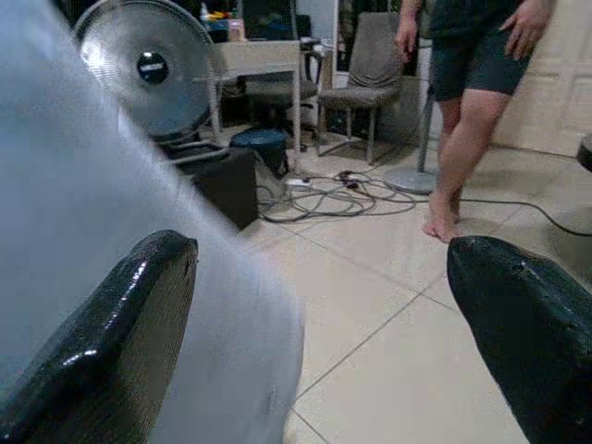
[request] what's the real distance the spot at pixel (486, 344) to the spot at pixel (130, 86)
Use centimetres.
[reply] 119.5cm
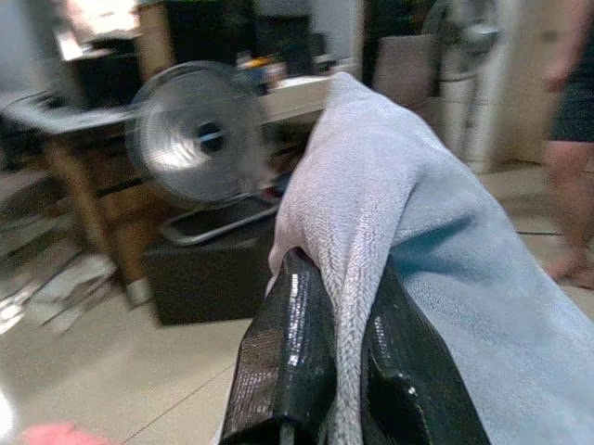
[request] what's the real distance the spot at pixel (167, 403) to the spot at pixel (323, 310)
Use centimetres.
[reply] 108.4cm
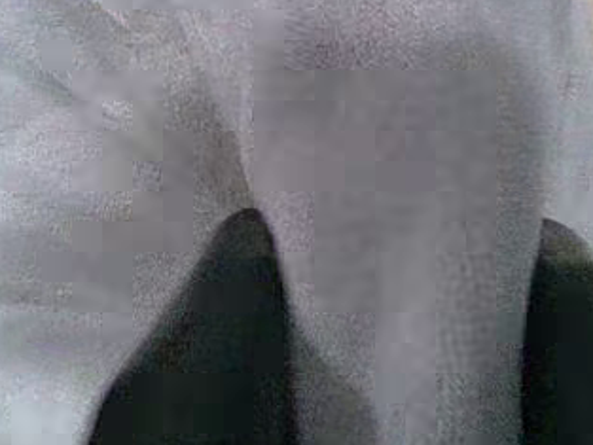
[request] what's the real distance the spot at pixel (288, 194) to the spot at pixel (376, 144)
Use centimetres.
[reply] 1.0cm
